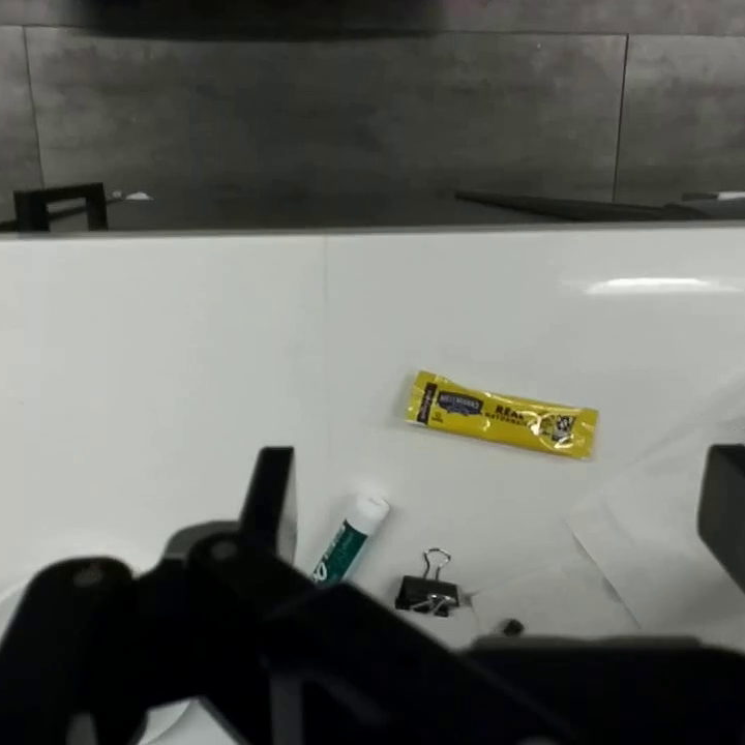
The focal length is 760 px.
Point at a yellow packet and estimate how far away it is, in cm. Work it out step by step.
Position in the image: (536, 425)
Opposite edges: (410, 395), (593, 437)
Span in pixels = √((593 − 410)² + (437 − 395)²) = 188 px
Physical span ≈ 10.4 cm
Distance from the camera = focal length × physical span ÷ span in pixels = 760 × 10.4 ÷ 188 = 42.0 cm
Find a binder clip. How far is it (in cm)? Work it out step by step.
Position in the image: (430, 596)
Opposite edges: (405, 576), (456, 585)
Span in pixels = √((456 − 405)² + (585 − 576)²) = 52 px
Physical span ≈ 3.0 cm
Distance from the camera = focal length × physical span ÷ span in pixels = 760 × 3.0 ÷ 52 = 43.8 cm
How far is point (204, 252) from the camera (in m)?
0.380
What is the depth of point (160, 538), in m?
0.414
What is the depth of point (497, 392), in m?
0.411
